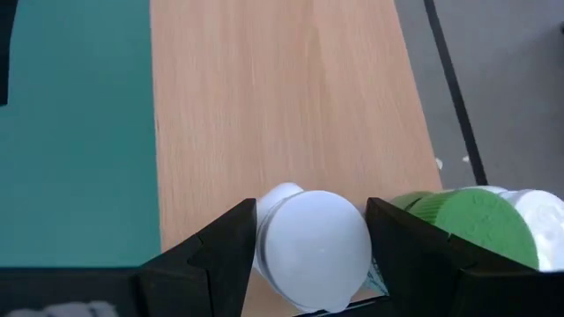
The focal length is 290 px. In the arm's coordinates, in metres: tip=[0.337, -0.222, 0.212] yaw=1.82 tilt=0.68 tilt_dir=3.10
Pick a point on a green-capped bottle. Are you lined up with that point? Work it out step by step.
Green-capped bottle: pixel (472, 224)
Where the gripper would land if lowered vertically: (310, 209)
Gap right in the picture ≈ 0.051 m
Gap up in the picture ≈ -0.007 m
Picture right, in the arm's axes = (cos(yaw), sin(yaw)) = (cos(1.82), sin(1.82)) = (-0.247, 0.969)
Picture up, in the arm's axes = (-sin(yaw), cos(yaw)) = (-0.969, -0.247)
Move = gap right * picture right + gap up * picture up = 0.051 * (-0.247, 0.969) + (-0.007) * (-0.969, -0.247) = (-0.006, 0.051) m
Target = tip + move = (0.337, -0.222) + (-0.006, 0.051) = (0.331, -0.171) m
Distance to move = sqrt((-0.006)^2 + 0.051^2) = 0.051 m
Lined up (within 0.02 m)? 0.051 >= 0.02, so no
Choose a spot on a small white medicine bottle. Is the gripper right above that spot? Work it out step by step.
Small white medicine bottle: pixel (314, 246)
Where the gripper would land if lowered vertically: (310, 209)
Gap right in the picture ≈ -0.002 m
Gap up in the picture ≈ -0.014 m
Picture right, in the arm's axes = (cos(yaw), sin(yaw)) = (cos(1.82), sin(1.82)) = (-0.247, 0.969)
Picture up, in the arm's axes = (-sin(yaw), cos(yaw)) = (-0.969, -0.247)
Move = gap right * picture right + gap up * picture up = -0.002 * (-0.247, 0.969) + (-0.014) * (-0.969, -0.247) = (0.014, 0.002) m
Target = tip + move = (0.337, -0.222) + (0.014, 0.002) = (0.351, -0.220) m
Distance to move = sqrt(0.014^2 + 0.002^2) = 0.014 m
Lined up (within 0.02 m)? 0.014 < 0.02, so yes
